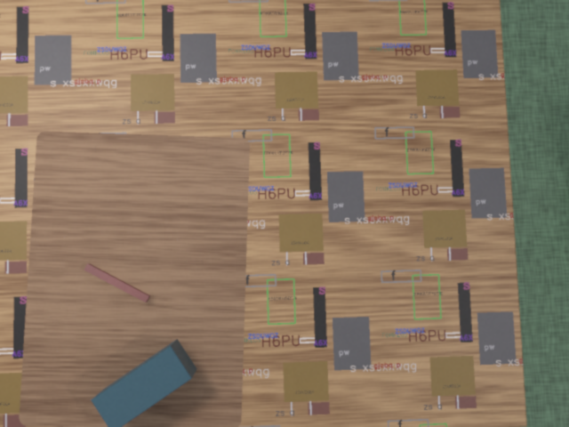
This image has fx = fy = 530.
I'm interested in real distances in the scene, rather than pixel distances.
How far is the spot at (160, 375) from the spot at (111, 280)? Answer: 15.1 cm.
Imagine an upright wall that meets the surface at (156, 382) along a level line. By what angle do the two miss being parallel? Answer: 90 deg.
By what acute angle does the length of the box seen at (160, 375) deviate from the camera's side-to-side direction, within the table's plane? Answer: 34 deg.
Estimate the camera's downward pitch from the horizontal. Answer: 85 deg.
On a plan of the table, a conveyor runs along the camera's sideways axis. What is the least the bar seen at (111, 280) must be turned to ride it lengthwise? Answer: 28 deg.
